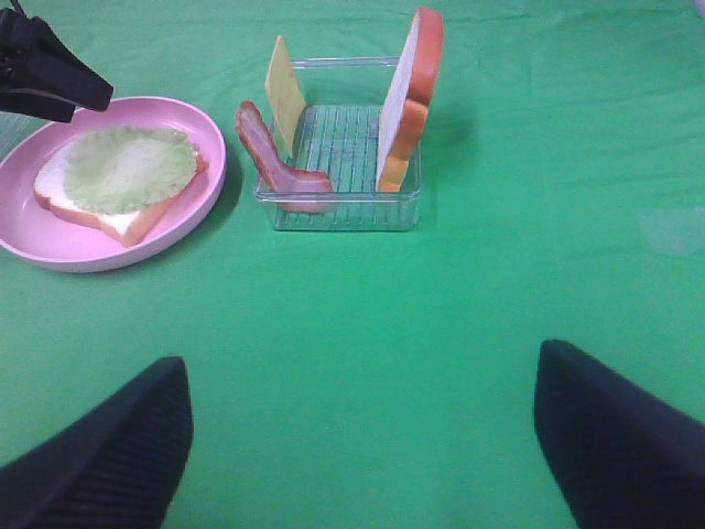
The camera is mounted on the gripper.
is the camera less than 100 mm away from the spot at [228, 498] Nope
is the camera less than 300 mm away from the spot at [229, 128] Nope
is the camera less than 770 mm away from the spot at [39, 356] Yep
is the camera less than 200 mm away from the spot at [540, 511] Nope
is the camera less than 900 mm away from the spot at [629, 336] Yep
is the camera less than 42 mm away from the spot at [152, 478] Nope
